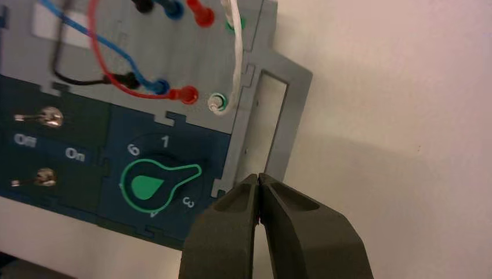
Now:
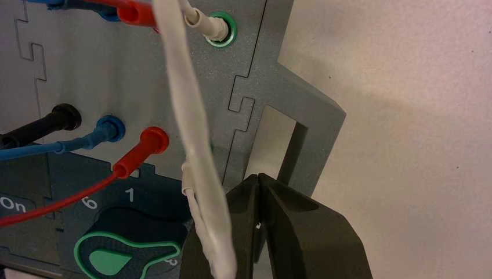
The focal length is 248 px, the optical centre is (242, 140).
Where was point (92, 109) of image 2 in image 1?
[150, 75]
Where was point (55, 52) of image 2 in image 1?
[134, 39]
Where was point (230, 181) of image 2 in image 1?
[238, 126]
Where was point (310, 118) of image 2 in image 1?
[289, 76]
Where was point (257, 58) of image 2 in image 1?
[256, 40]
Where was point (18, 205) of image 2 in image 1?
[79, 155]
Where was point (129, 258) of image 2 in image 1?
[162, 181]
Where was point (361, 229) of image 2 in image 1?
[349, 210]
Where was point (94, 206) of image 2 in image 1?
[136, 152]
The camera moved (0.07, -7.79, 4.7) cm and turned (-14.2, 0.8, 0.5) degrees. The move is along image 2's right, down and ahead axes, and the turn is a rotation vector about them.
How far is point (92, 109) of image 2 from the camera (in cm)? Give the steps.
In image 1: (150, 75)
Lens distortion: small
With the camera's turn undone = (150, 75) rotated by (14.2, -0.8, -0.5) degrees = (135, 4)
Shift in y = 4 - 109 = -105 px
Pixels from centre = 4 - 140 = -136 px
Depth = (focal length * move down - pixels from centre * move ahead) / shift = (248 * (-7.79) - (-136) * 4.7) / (-105) = (-1931.92 - (-639.2)) / (-105) = -1292.72 / (-105) = 12.3 cm
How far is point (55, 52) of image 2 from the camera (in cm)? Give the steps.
In image 1: (134, 39)
Lens distortion: small
With the camera's turn undone = (134, 39) rotated by (14.2, -0.8, -0.5) degrees = (112, -42)
Shift in y = -42 - 52 = -94 px
Pixels from centre = -42 - 140 = -182 px
Depth = (focal length * move down - pixels from centre * move ahead) / shift = (248 * (-7.79) - (-182) * 4.7) / (-94) = (-1931.92 - (-855.4)) / (-94) = -1076.52 / (-94) = 11.5 cm
